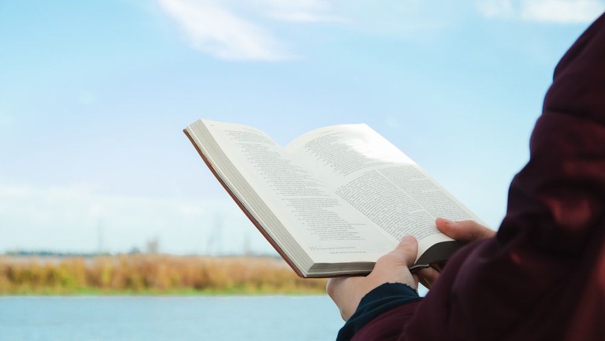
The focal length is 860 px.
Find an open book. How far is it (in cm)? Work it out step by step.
Location: (329, 194)
Endpoints: (186, 134), (479, 221)
Size in the image = sqrt((479 - 186)^2 + (221 - 134)^2) = 306 px
True size: about 26.0 cm
Depth = focal length * true size / size in the image = 860 * 26.0 / 306 = 73.1 cm
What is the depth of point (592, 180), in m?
0.414
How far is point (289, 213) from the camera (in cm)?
68.0
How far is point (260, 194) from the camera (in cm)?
68.6
